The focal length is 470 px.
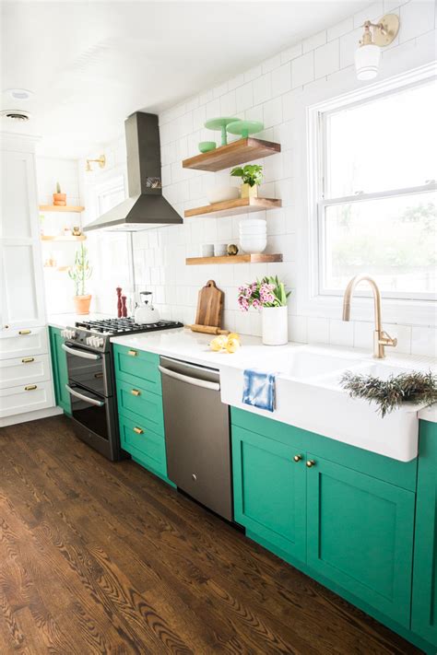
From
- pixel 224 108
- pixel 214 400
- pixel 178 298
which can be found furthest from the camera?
pixel 178 298

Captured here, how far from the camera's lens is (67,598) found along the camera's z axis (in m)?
2.04

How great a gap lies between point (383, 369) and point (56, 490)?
2.21 m

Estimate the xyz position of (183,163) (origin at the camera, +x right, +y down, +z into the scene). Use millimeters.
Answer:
(-222, -1056, 3000)

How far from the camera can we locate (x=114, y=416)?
3.39 meters

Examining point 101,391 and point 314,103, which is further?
point 101,391

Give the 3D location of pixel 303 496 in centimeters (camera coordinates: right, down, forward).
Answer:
(36, 71, 196)

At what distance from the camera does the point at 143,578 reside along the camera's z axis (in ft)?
7.02

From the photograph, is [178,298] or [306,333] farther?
[178,298]

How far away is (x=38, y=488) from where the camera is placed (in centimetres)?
307

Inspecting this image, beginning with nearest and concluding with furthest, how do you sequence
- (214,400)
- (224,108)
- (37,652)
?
(37,652) → (214,400) → (224,108)

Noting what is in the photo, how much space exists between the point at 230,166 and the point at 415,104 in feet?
3.99

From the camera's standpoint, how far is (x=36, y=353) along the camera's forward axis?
14.3 ft

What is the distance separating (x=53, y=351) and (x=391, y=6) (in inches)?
146

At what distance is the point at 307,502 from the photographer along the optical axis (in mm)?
1945

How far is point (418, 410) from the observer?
149 cm

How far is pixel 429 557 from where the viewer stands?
152cm

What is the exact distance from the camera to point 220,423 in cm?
237

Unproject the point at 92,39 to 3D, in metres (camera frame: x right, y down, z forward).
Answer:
(-0.66, -1.51, 2.44)

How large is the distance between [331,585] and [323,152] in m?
2.15

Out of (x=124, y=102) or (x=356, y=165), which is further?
(x=124, y=102)

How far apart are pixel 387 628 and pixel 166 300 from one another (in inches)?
111

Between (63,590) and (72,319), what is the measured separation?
9.42ft
